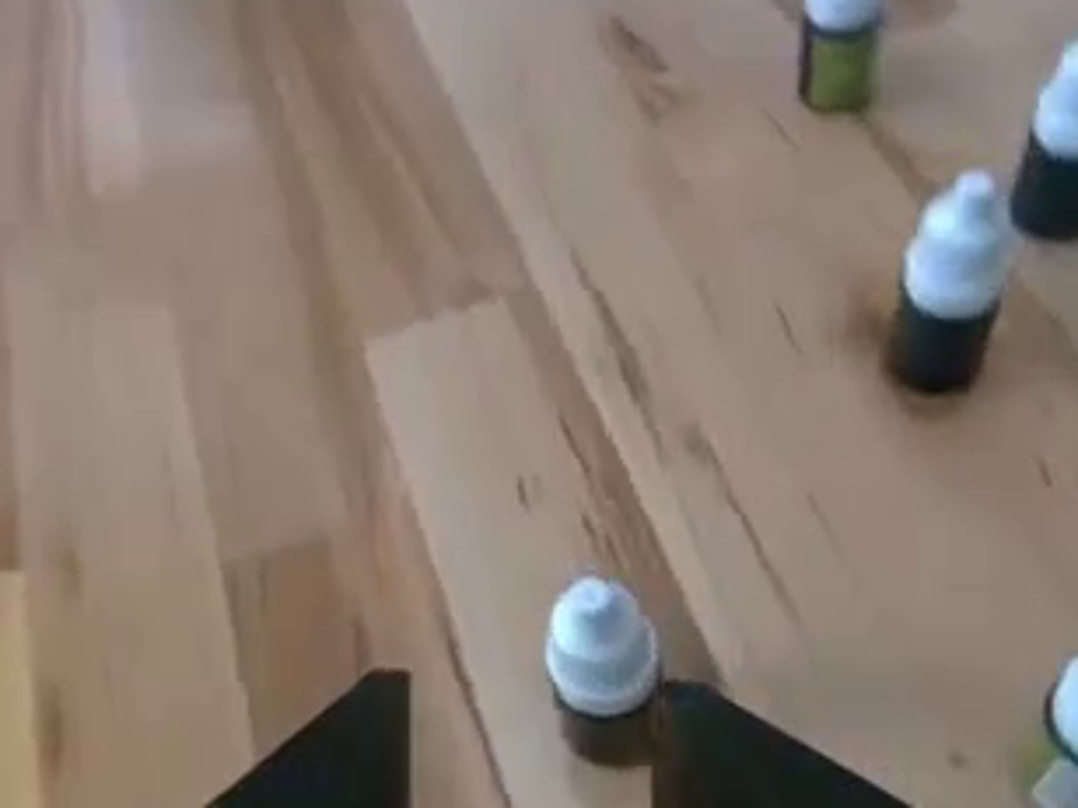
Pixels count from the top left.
Q1. 3.5 cm of clearance, enough for the white cap @ (600,655)? (yes/no)
A1. Yes.

